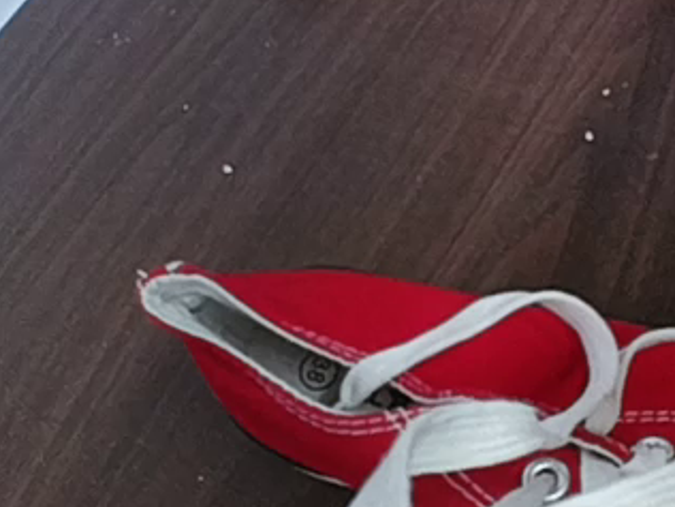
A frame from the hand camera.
point (545, 302) depth (from camera)	169 millimetres
distance from camera to point (13, 274)	334 millimetres
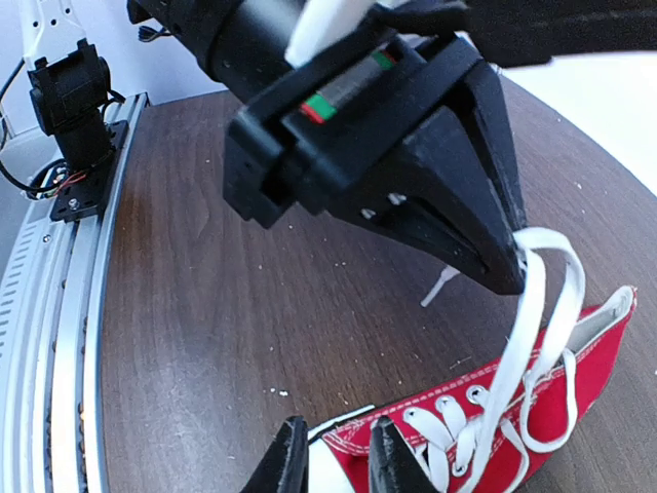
point (260, 142) depth (from camera)	68 millimetres
distance from camera to point (545, 396)	149 millimetres
